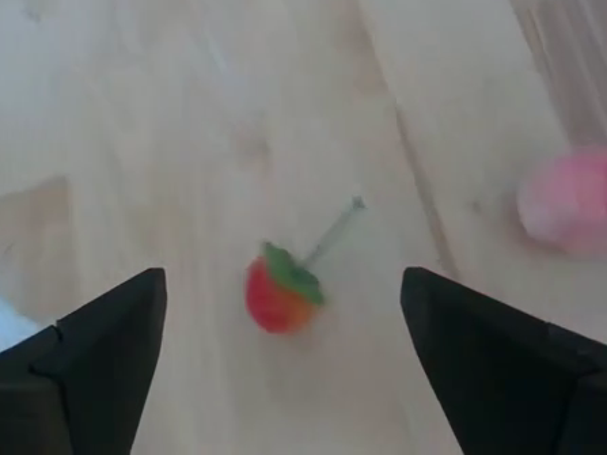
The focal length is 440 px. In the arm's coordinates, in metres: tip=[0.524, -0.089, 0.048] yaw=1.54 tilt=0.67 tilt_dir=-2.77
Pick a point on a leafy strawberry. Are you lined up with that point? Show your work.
Leafy strawberry: pixel (284, 292)
Going straight down, the gripper lands at: (313, 300)
Error right in the image ≈ -0.008 m
Error up in the image ≈ 0.003 m
Image right, in the arm's axes = (cos(yaw), sin(yaw)) = (cos(1.54), sin(1.54)) = (0.031, 1.000)
Image up, in the arm's axes = (-sin(yaw), cos(yaw)) = (-1.000, 0.031)
Move = error right × image right + error up × image up = -0.008 × (0.031, 1.000) + 0.003 × (-1.000, 0.031) = (-0.003, -0.008) m
Goal = tip + move = (0.524, -0.089) + (-0.003, -0.008) = (0.521, -0.097) m
Distance to move = √((-0.003)² + (-0.008)²) = 0.009 m
Lined up (within 0.02 m)? 0.009 < 0.02, so yes
